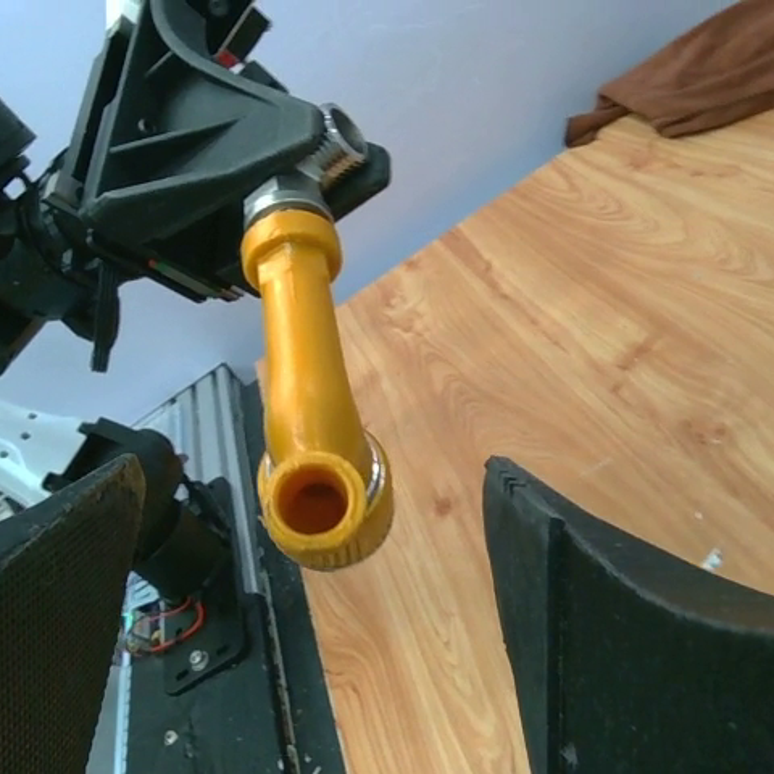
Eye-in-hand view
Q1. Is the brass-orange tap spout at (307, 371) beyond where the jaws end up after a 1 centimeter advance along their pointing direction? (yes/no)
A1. Yes

